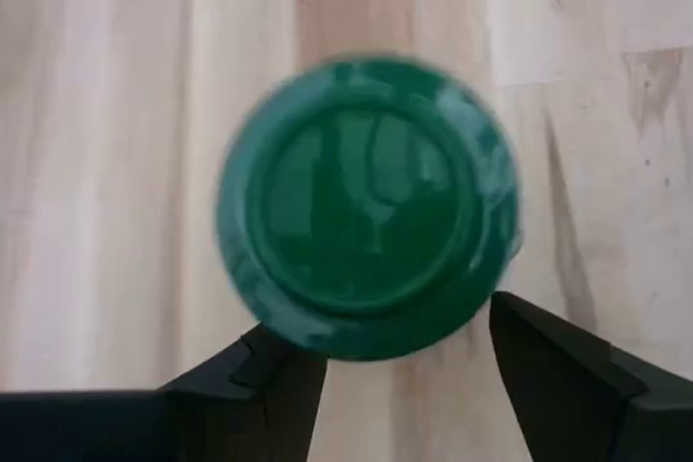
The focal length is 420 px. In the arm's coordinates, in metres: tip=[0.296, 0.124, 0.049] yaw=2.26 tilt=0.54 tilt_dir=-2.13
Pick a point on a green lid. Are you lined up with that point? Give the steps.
Green lid: at (365, 208)
Where the gripper would land: (414, 306)
Offset right in the image: about -0.002 m
Offset up in the image: about 0.015 m
Image right, in the arm's axes = (cos(yaw), sin(yaw)) = (cos(2.26), sin(2.26)) = (-0.636, 0.772)
Image up, in the arm's axes = (-sin(yaw), cos(yaw)) = (-0.772, -0.636)
Move = offset right * image right + offset up * image up = -0.002 * (-0.636, 0.772) + 0.015 * (-0.772, -0.636) = (-0.010, -0.011) m
Target = tip + move = (0.296, 0.124) + (-0.010, -0.011) = (0.286, 0.113) m
Length of the move = sqrt((-0.010)^2 + (-0.011)^2) = 0.015 m
Lined up (within 0.02 m)? 0.015 < 0.02, so yes
